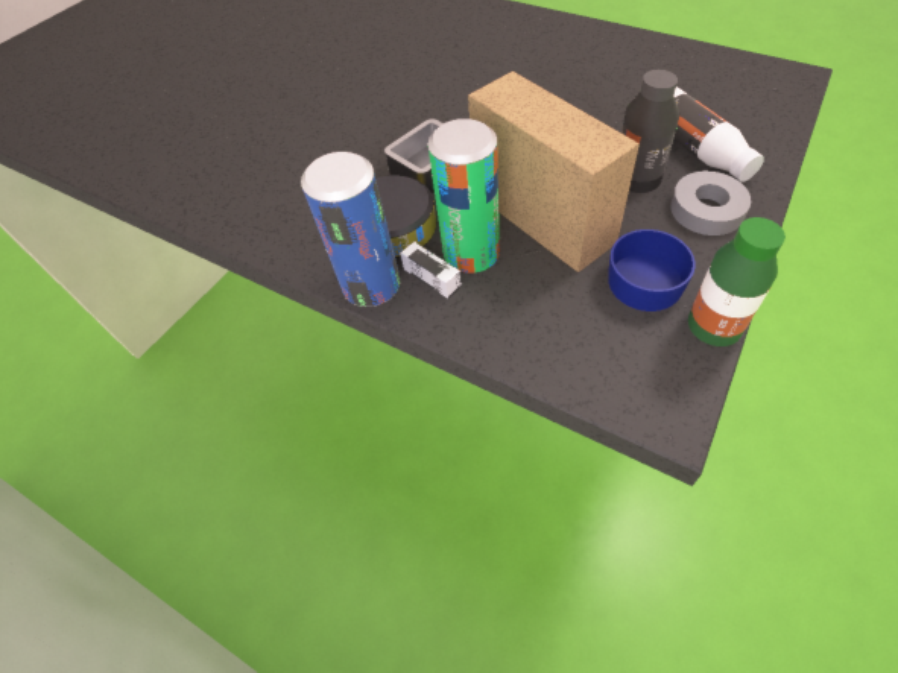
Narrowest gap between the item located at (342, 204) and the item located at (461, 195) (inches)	1.8
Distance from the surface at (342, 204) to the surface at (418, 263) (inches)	4.4
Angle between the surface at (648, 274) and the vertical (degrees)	90
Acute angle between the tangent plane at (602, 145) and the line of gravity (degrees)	90
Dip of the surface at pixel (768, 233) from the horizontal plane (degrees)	0
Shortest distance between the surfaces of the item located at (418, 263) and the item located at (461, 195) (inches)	0.4
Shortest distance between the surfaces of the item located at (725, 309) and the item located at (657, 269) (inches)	0.5
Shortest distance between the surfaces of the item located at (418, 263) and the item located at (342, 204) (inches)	0.3
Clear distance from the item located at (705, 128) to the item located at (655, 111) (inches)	1.4
